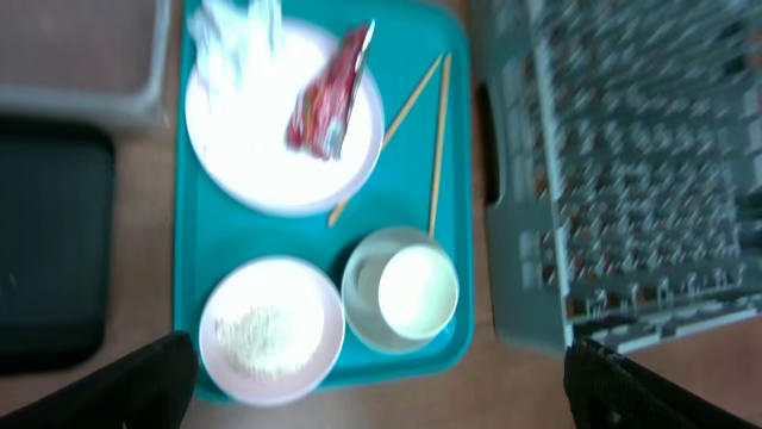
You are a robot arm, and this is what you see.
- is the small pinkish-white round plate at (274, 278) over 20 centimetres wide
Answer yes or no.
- no
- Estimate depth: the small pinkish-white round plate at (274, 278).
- 35.6 centimetres
